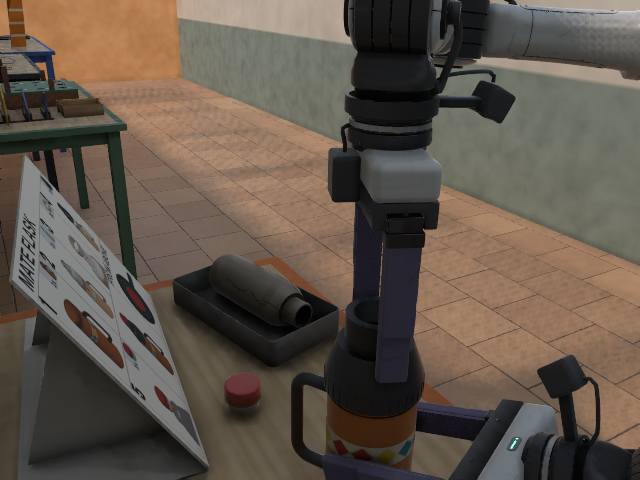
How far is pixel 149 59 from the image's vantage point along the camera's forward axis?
8.629 metres

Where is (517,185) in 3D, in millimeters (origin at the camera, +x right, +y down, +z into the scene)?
(1218, -336, 3579)

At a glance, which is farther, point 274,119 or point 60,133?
point 274,119

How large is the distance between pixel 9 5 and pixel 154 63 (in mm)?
4343

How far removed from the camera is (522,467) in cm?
43.7

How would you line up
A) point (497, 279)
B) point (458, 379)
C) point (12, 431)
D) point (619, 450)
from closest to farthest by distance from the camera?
point (619, 450) → point (12, 431) → point (458, 379) → point (497, 279)

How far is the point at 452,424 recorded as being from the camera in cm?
54.6

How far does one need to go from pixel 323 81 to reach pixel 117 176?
327.2 centimetres

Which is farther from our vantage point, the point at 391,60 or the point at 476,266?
the point at 476,266

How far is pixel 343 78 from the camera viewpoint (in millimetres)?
5046

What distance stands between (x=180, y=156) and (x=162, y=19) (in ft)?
15.433

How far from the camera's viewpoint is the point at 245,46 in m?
6.700

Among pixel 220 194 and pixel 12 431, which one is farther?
pixel 220 194

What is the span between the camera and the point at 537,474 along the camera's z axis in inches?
16.87

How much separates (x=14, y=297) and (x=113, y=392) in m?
2.221

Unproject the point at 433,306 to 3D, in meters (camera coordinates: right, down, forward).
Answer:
(0.500, 0.293, 2.555)

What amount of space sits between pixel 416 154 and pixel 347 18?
4.15 inches

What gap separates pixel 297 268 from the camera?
288.0 cm

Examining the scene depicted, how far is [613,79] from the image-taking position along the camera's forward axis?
2.916m

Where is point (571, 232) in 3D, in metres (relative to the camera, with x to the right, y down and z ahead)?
(1.430, -0.043, 3.300)

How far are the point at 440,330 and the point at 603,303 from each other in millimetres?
819

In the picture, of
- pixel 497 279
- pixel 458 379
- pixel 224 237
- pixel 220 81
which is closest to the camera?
pixel 458 379

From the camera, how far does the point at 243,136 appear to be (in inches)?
213.98
